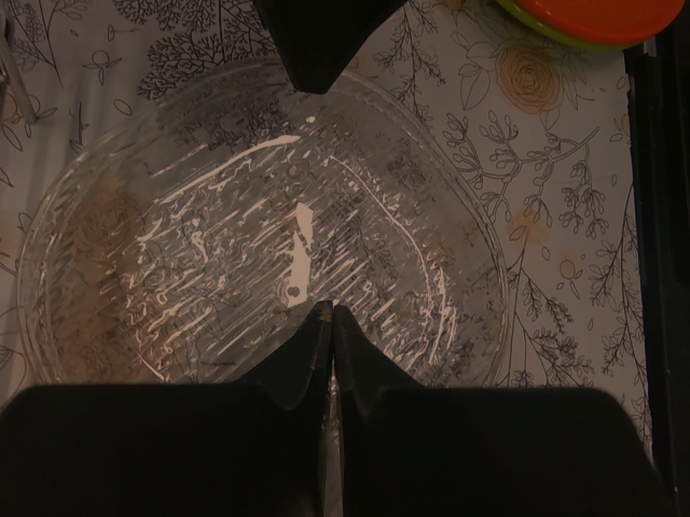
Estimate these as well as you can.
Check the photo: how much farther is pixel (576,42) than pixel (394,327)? 2.7 centimeters
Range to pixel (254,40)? 17.0 centimeters
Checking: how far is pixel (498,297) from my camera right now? 18.3 centimeters
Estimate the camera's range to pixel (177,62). 16.0 centimeters
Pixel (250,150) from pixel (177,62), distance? 4.3 centimeters
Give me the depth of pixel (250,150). 16.2 centimeters
